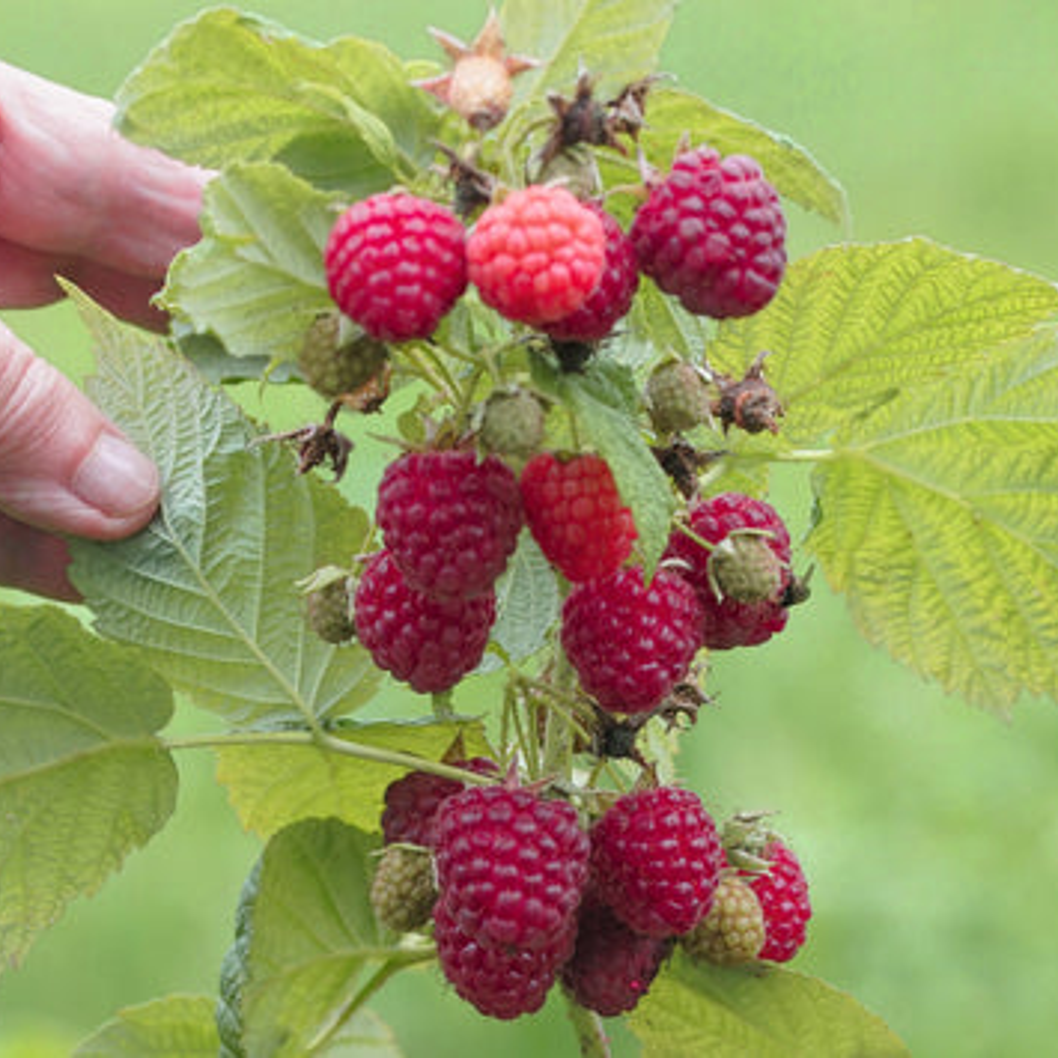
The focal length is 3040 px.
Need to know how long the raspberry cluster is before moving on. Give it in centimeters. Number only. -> 13.3
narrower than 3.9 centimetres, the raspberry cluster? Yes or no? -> no
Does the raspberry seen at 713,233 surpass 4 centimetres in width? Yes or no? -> no
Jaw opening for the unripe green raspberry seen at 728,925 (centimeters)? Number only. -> 1.3
